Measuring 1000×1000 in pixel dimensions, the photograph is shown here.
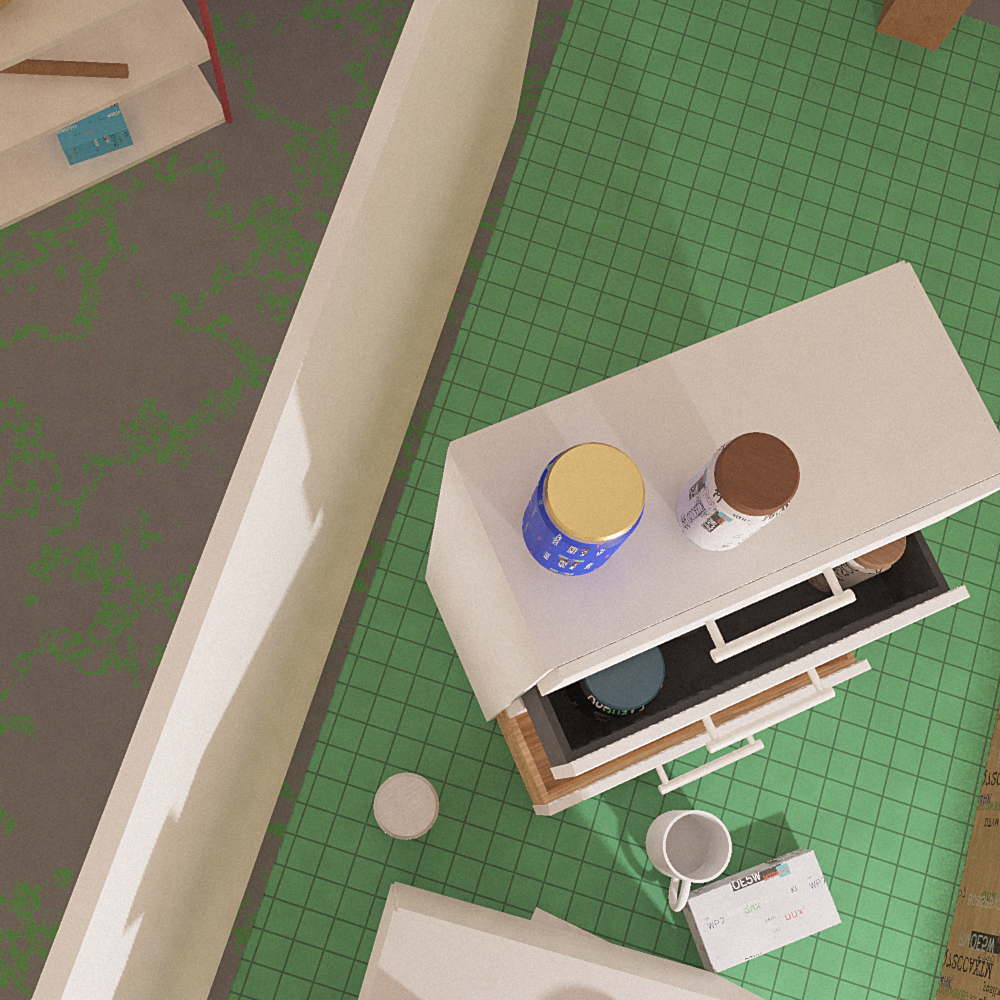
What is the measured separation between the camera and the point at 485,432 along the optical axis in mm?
1053

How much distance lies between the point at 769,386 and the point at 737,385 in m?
0.027

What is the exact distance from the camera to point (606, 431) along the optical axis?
1.062 meters

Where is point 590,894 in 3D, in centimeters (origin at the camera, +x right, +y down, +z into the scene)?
(10.9, 47.6, 157.7)

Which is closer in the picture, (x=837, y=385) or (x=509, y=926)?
(x=837, y=385)

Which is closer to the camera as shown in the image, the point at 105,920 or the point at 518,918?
the point at 105,920

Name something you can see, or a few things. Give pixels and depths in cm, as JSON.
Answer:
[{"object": "box", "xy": [759, 910], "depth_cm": 153.9}, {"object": "mug", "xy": [688, 849], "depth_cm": 159.6}]

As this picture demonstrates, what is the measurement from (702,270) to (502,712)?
674 millimetres

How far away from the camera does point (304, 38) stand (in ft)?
8.477

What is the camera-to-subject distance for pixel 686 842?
159.7cm

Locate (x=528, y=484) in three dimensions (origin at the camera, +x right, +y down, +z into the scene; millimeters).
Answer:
(23, -12, 1047)

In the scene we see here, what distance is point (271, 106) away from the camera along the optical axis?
8.347ft

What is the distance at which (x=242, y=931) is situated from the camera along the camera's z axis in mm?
2195

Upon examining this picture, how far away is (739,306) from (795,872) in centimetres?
73.8

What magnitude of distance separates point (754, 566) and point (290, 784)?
4.608ft

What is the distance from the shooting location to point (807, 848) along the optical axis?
5.289 ft

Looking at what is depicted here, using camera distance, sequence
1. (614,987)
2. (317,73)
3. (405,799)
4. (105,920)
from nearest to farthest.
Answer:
1. (105,920)
2. (614,987)
3. (405,799)
4. (317,73)

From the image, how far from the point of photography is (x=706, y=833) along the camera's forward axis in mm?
1602
